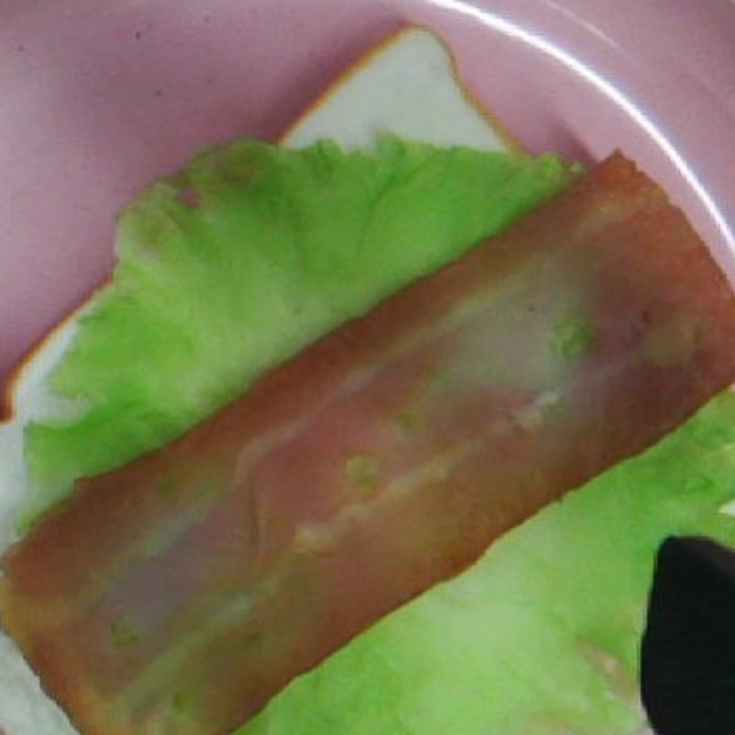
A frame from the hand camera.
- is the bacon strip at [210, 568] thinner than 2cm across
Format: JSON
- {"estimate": false}
